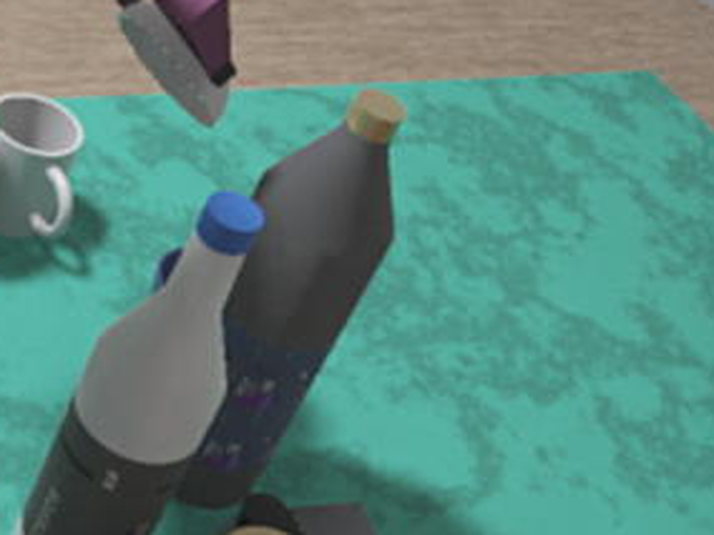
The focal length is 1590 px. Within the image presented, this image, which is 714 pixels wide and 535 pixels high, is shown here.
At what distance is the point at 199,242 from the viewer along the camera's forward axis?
79.2 cm

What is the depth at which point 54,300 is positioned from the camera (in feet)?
3.746

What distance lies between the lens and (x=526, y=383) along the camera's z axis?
51.24 inches

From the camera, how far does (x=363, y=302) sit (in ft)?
4.239
